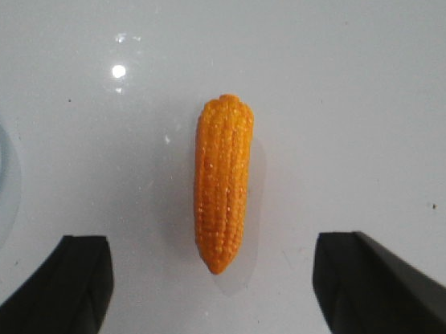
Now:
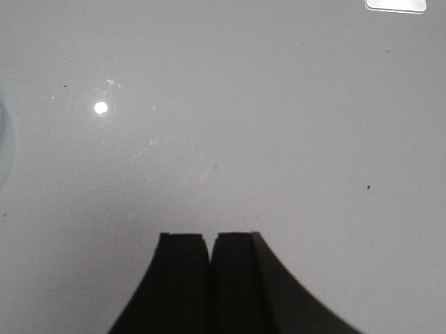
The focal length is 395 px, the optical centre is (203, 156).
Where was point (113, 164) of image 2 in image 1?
[133, 195]
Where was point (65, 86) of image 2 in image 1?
[70, 101]
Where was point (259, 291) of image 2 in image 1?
on the gripper
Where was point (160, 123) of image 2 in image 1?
[182, 140]
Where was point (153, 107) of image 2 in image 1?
[173, 121]
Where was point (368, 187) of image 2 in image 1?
[433, 206]
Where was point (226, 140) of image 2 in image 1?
[261, 156]
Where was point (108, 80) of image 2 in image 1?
[118, 90]
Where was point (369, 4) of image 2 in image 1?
out of view
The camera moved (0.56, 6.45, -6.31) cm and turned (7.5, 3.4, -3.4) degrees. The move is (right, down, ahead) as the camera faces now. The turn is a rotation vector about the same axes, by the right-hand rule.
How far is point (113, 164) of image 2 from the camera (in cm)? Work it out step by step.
Match in image 1: (133, 195)
Lens distortion: small
Corrected for the turn = (133, 195) rotated by (-7.5, -3.4, 3.4) degrees = (103, 244)
Shift in y = 244 - 164 = 80 px
Pixels from centre = 244 - 156 = 88 px
Depth = (focal length * move down - pixels from centre * move ahead) / shift = (395 * 6.45 - 88 * (-6.31)) / 80 = (2547.75 - (-555.28)) / 80 = 3103.03 / 80 = 38.8 cm
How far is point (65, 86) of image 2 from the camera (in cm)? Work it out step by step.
Match in image 1: (70, 101)
Lens distortion: small
Corrected for the turn = (70, 101) rotated by (-7.5, -3.4, 3.4) degrees = (47, 144)
Shift in y = 144 - 86 = 58 px
Pixels from centre = 144 - 156 = -12 px
Depth = (focal length * move down - pixels from centre * move ahead) / shift = (395 * 6.45 - (-12) * (-6.31)) / 58 = (2547.75 - 75.72) / 58 = 2472.03 / 58 = 42.6 cm
